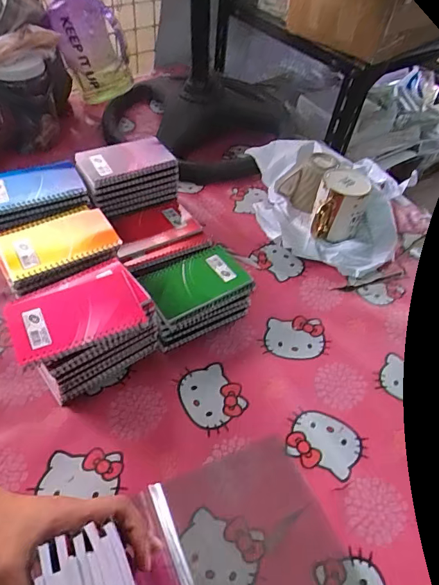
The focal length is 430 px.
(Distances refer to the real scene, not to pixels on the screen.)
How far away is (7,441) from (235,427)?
253 millimetres

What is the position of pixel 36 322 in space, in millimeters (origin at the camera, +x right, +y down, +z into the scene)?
(-191, 31, 446)

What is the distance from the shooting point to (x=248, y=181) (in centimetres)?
80.7

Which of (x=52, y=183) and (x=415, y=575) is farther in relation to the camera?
(x=52, y=183)

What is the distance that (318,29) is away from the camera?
838 mm

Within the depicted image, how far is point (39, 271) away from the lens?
0.499 meters

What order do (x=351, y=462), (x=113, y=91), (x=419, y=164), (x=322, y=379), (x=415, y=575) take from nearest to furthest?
(x=415, y=575)
(x=351, y=462)
(x=322, y=379)
(x=113, y=91)
(x=419, y=164)

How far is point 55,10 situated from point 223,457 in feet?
2.866

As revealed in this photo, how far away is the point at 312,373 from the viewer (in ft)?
1.808

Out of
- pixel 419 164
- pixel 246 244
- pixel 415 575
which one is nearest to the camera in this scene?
pixel 415 575

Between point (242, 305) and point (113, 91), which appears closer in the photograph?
point (242, 305)

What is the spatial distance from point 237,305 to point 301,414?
16.3 centimetres

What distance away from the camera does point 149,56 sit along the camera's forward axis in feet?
3.584

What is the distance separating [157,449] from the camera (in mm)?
479

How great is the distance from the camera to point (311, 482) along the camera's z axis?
1.508 feet

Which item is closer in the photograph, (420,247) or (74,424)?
(74,424)

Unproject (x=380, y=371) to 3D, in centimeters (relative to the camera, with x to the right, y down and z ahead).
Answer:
(21.0, 10.2, 55.5)

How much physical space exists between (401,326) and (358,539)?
0.293 metres

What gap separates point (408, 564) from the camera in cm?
41.6

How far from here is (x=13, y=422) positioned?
482mm

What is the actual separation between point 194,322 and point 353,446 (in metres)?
0.238

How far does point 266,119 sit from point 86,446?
2.414 feet

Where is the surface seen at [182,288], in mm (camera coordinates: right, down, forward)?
(-49, -5, 571)
